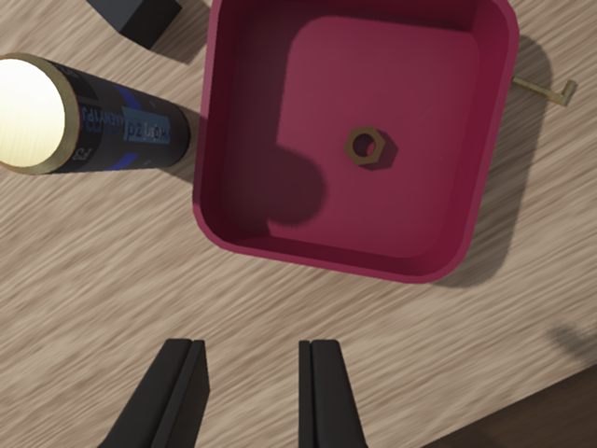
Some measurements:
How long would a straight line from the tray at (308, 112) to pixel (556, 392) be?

134.9 cm.

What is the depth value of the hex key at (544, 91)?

25.4 cm.

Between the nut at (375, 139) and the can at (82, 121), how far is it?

17.8 cm.

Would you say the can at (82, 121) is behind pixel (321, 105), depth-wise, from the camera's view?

No.

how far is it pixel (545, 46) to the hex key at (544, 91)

3.0 cm.

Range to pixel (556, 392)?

117.0 cm.

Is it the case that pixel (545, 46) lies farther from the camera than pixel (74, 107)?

Yes.

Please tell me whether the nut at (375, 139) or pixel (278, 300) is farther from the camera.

Pixel (278, 300).

